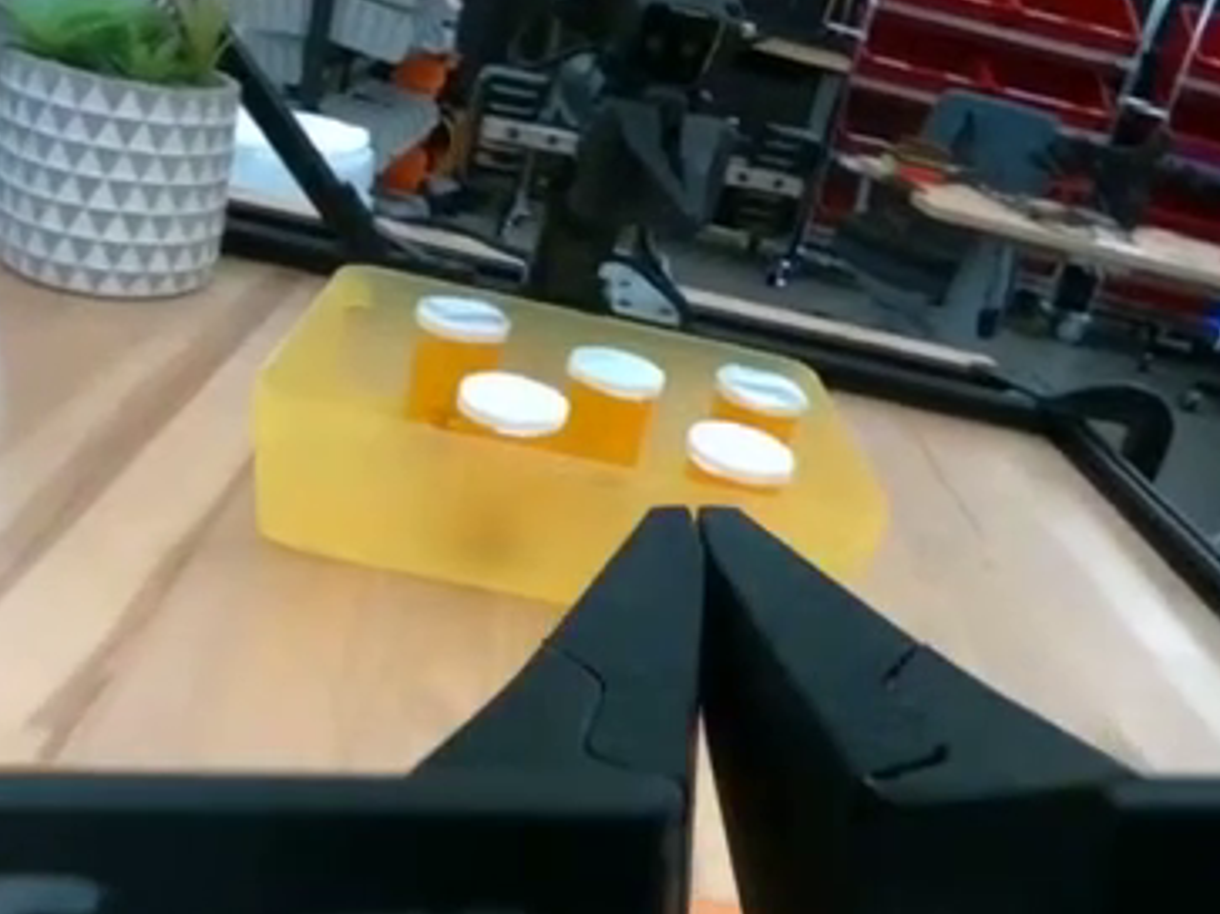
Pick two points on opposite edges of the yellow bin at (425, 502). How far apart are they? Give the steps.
Real size ≈ 24.0 cm
Opposite edges: (256, 392), (880, 525)
Apparent size = √((880 - 256)² + (525 - 392)²) = 638 px
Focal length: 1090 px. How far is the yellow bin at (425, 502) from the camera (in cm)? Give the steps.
Distance = focal length · real size / apparent size = 1090 · 24.0 / 638 = 41.0 cm
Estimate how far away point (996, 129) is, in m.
3.04
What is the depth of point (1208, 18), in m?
3.84
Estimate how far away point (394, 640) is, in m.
0.39
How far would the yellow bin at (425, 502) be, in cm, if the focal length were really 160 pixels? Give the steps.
Distance = focal length · real size / apparent size = 160 · 24.0 / 638 = 6.0 cm
